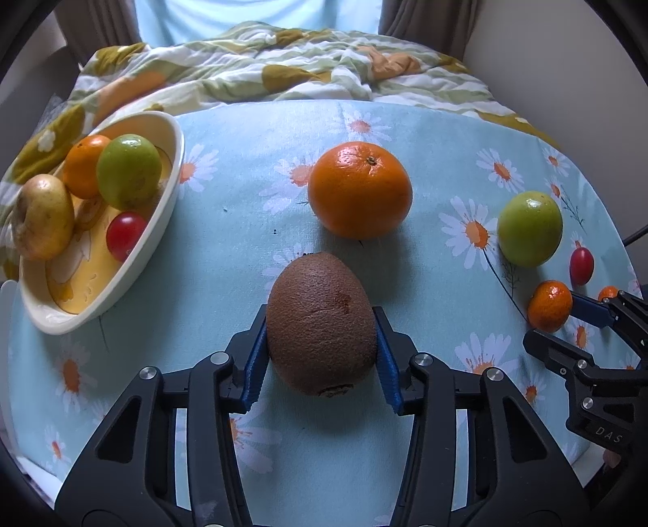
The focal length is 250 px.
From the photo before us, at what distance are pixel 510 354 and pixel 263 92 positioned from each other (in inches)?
25.68

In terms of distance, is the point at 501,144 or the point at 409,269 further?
the point at 501,144

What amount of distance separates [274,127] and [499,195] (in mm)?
207

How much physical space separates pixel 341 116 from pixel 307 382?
0.210 m

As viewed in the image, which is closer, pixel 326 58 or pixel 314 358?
pixel 314 358

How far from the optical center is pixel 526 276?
0.143m

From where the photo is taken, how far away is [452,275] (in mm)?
143

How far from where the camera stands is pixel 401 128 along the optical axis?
0.667 feet

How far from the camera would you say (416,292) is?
0.450 feet

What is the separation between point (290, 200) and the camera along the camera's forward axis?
0.162m

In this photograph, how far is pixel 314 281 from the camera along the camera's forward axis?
101 millimetres

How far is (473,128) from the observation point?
0.219 metres

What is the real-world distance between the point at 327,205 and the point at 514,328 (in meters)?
0.149

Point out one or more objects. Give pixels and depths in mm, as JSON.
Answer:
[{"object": "counter", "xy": [243, 251], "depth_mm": 144}]

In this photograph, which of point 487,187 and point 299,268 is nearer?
point 299,268

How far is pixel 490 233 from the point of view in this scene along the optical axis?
0.519 ft

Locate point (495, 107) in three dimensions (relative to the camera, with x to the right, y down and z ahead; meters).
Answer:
(0.502, -0.405, 0.505)

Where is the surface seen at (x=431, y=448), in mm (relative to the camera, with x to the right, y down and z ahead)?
(27, 49, 42)
